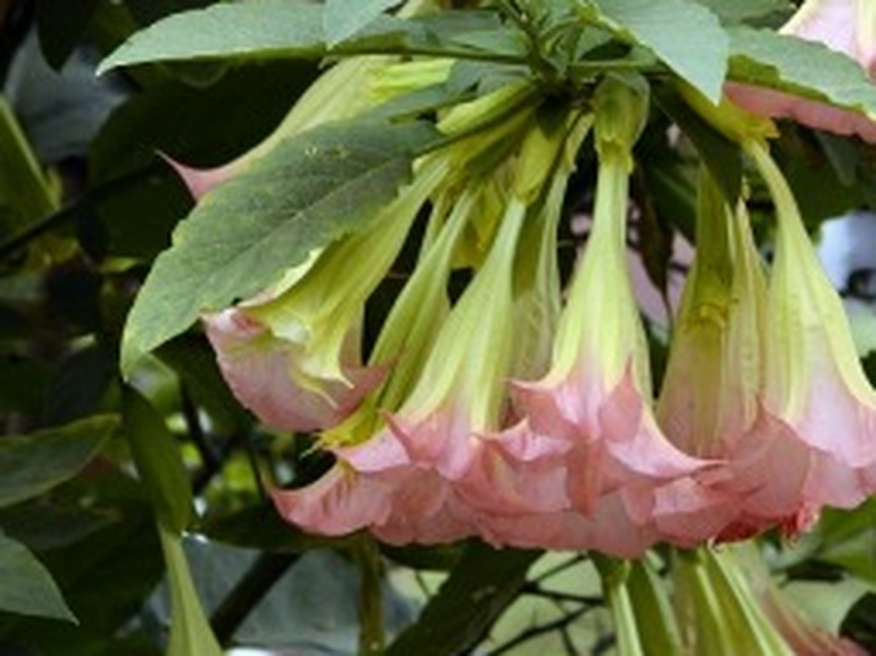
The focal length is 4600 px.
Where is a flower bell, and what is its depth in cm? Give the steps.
Location: (592, 386)
Edge pixels: (578, 547), (620, 84)
Size in the image = √((620 − 578)² + (547 − 84)²) = 465 px
Real size ≈ 21.1 cm
Distance from the camera = focal length × real size ÷ size in the image = 4600 × 21.1 ÷ 465 = 208.7 cm
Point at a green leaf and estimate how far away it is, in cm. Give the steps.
Location: (273, 221)
Edge pixels: (121, 345), (424, 125)
Size in the image = √((424 − 121)² + (345 − 125)²) = 374 px
Real size ≈ 17.3 cm
Distance from the camera = focal length × real size ÷ size in the image = 4600 × 17.3 ÷ 374 = 212.8 cm
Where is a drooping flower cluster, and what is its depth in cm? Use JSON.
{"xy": [565, 362], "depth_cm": 209.9}
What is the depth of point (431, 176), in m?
2.19
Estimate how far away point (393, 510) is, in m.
2.14
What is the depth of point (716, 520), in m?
2.13
